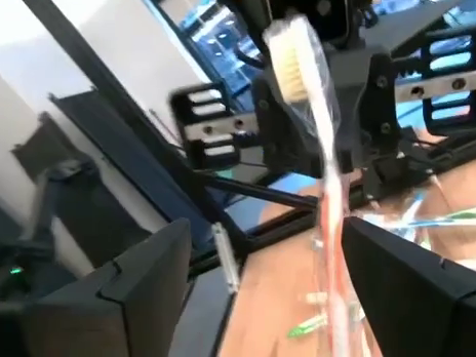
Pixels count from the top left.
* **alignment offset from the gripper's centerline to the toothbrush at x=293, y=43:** 1 centimeter right, then 6 centimeters up
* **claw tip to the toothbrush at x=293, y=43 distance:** 7 centimeters
